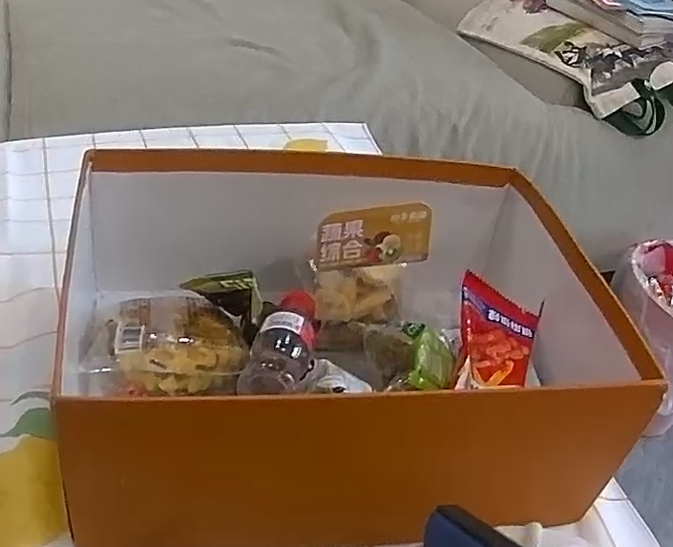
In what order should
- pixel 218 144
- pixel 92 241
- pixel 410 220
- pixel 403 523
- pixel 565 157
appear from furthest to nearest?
pixel 565 157
pixel 218 144
pixel 92 241
pixel 410 220
pixel 403 523

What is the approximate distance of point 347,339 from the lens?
42.4 centimetres

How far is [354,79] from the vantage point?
2.807 ft

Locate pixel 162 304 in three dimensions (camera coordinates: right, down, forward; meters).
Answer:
(-0.103, 0.018, 0.418)

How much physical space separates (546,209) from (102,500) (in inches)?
12.67

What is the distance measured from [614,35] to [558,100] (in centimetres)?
16.9

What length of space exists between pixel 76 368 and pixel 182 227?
0.141 meters

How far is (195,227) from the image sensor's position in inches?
18.08

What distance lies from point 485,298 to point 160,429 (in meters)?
0.240

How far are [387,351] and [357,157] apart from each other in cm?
12.7

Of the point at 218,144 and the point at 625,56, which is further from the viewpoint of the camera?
the point at 625,56

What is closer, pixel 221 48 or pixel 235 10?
pixel 221 48

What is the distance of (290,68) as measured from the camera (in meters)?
0.845

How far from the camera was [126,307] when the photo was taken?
42.2 centimetres

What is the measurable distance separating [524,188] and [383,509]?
24.8 centimetres

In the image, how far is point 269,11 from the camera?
0.990m

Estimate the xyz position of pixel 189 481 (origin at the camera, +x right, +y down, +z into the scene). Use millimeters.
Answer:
(-62, 89, 293)

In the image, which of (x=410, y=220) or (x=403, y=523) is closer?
(x=403, y=523)

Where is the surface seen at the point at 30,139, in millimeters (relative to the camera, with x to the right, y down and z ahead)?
(-310, -144, 682)

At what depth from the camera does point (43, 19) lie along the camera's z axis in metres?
0.918

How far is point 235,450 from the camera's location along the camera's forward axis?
286mm

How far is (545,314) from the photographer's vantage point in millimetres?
446

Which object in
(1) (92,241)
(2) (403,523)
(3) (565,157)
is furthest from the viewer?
(3) (565,157)
